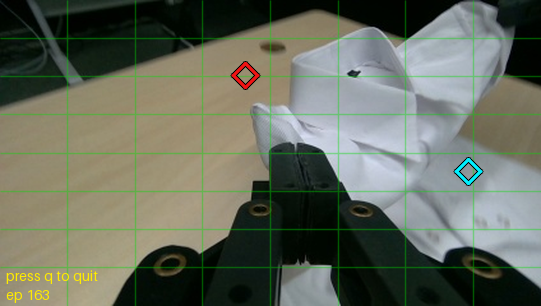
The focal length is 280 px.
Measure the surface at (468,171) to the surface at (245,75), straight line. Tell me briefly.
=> Estimated: 32.5 cm.
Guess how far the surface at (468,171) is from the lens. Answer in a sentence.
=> It's 30.9 cm away.
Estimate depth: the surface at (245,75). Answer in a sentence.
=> Its depth is about 43.8 cm.
